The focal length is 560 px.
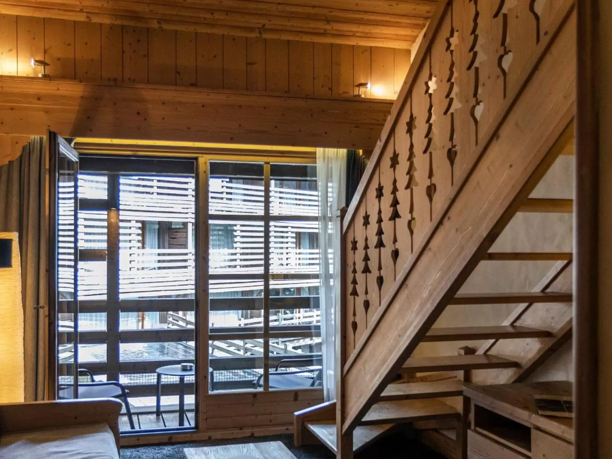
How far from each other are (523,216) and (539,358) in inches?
32.2

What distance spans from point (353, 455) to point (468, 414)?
0.77 meters

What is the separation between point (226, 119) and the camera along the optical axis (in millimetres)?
4319

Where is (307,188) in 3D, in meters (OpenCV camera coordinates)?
(0.01, -0.34, 4.81)

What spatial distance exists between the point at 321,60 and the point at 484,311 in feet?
7.78

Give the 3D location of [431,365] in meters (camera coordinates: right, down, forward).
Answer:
(0.64, 0.70, 2.92)

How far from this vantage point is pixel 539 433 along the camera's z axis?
2272 millimetres

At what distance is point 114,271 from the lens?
4704 mm

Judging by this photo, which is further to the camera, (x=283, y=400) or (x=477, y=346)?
(x=283, y=400)

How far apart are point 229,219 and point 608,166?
4000 mm

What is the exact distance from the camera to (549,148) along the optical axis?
6.22ft

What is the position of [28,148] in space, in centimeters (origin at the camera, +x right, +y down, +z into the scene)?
(-193, -56, 385)

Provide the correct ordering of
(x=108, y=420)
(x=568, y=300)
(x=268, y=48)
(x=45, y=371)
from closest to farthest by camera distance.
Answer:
(x=568, y=300) → (x=108, y=420) → (x=45, y=371) → (x=268, y=48)

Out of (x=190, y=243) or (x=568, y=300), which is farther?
(x=190, y=243)

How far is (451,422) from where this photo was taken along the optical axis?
3697mm

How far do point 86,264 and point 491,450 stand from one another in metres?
3.36

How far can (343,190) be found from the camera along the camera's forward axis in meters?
4.61

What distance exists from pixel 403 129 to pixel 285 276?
87.0 inches

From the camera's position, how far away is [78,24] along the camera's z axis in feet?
13.4

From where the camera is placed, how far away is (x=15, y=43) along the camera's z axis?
395 cm

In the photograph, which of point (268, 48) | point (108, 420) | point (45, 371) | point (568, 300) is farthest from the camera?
point (268, 48)

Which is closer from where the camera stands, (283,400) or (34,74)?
(34,74)

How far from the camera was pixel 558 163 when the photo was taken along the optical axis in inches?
120
